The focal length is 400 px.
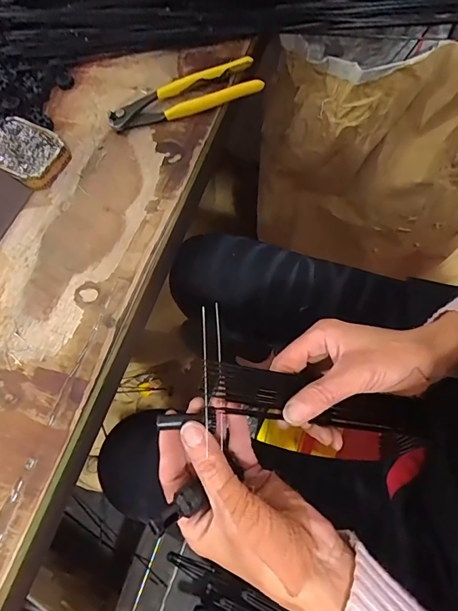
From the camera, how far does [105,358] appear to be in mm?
349

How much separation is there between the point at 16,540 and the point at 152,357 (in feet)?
2.242

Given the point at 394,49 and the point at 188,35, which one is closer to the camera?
the point at 188,35

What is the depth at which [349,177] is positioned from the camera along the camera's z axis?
580 millimetres

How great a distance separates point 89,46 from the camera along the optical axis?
0.458m

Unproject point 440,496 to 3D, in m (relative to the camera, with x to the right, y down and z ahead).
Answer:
(0.189, 0.170, 0.357)

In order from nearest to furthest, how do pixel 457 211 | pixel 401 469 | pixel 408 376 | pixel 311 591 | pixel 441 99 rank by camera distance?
pixel 311 591, pixel 408 376, pixel 401 469, pixel 441 99, pixel 457 211

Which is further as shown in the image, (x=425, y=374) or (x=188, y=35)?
(x=188, y=35)

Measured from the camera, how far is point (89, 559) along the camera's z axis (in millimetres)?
891

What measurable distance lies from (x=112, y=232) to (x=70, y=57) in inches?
9.20

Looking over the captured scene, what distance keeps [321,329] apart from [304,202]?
429mm

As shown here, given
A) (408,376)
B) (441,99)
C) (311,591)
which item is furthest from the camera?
(441,99)

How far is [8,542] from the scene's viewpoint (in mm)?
298

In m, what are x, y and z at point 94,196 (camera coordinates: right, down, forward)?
(-0.137, -0.111, 0.406)

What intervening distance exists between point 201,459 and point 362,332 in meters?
0.148

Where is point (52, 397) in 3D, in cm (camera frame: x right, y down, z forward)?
(-14.8, 7.7, 33.6)

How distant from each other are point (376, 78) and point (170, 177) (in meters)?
0.248

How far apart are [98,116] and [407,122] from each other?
1.202 feet

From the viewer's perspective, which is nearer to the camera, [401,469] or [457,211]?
[401,469]

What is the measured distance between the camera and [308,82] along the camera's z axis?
1.707 feet

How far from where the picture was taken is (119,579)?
0.885 m

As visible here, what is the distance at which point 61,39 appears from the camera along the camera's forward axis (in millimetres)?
454

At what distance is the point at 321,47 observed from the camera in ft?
1.814
